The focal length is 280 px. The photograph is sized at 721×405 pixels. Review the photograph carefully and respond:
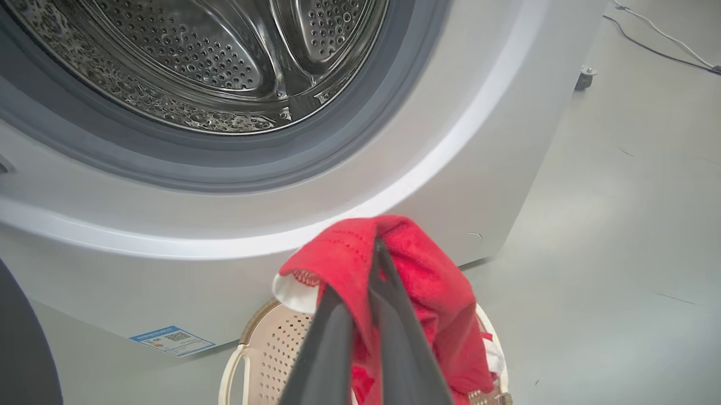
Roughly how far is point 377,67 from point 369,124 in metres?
0.04

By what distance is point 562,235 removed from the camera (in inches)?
18.70

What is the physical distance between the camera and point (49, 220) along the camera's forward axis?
195 millimetres

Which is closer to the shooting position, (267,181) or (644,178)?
(267,181)

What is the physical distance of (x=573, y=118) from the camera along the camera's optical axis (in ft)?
2.25

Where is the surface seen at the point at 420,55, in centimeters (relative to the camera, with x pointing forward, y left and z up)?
(19.6, -4.5, 10.4)

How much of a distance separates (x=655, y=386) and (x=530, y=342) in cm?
15.2

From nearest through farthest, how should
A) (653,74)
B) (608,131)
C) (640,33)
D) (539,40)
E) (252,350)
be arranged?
(539,40), (252,350), (608,131), (653,74), (640,33)

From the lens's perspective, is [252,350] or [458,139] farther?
[252,350]

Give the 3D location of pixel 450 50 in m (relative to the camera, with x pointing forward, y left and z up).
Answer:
(0.200, -0.068, 0.111)

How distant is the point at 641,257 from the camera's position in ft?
1.41

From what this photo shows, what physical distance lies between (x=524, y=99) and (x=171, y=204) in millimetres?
311

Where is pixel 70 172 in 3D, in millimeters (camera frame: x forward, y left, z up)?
(183, 201, 20)

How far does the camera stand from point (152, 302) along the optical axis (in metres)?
0.28

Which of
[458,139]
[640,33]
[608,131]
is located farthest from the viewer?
[640,33]

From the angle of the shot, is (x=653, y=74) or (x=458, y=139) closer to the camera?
(x=458, y=139)

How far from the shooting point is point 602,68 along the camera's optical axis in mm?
822

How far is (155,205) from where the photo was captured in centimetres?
22.4

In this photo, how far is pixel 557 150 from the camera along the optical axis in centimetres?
61.7

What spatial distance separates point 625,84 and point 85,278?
1.21m

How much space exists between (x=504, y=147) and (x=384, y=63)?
14.9 cm

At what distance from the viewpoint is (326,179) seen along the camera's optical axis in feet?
0.84

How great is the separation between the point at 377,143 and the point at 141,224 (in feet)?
0.70
